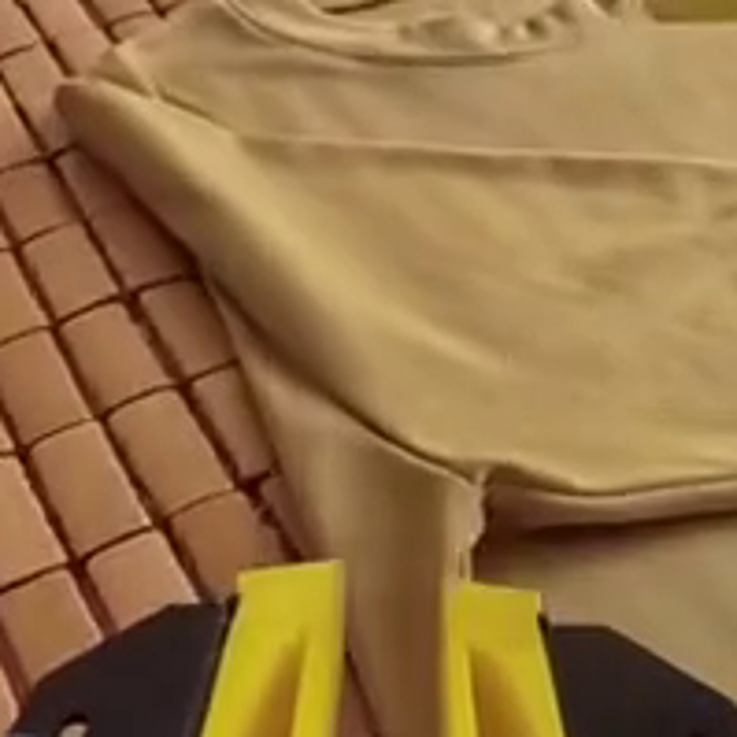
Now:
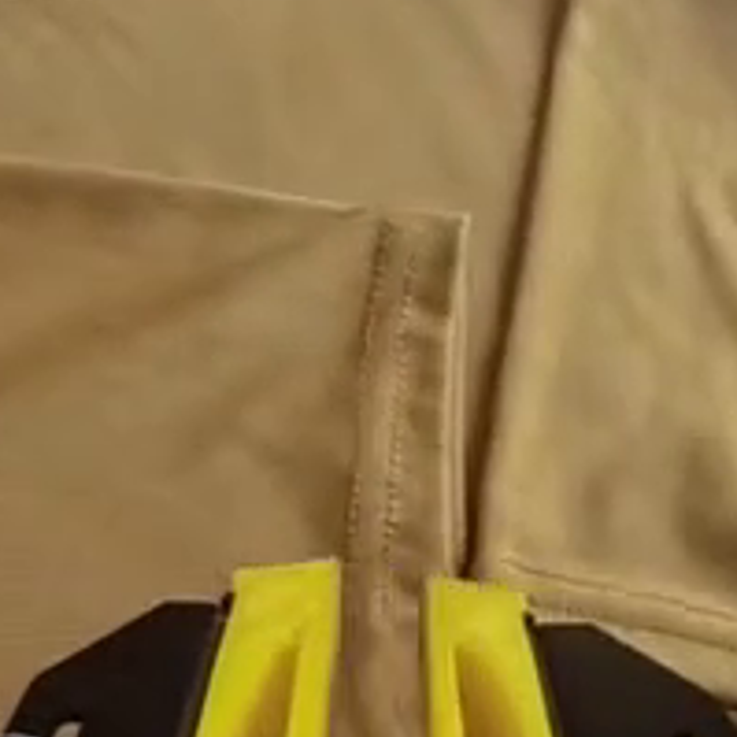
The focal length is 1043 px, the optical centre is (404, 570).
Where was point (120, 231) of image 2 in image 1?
[609, 182]
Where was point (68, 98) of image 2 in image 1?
[544, 117]
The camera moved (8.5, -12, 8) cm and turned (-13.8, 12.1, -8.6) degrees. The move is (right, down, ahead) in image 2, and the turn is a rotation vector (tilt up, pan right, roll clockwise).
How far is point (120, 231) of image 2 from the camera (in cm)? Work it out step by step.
Match in image 1: (609, 182)
Lens distortion: too large to triangulate
Depth ~ 20.9 cm
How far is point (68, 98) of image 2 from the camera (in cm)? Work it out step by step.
Match in image 1: (544, 117)
Lens distortion: too large to triangulate
Depth ~ 21.4 cm
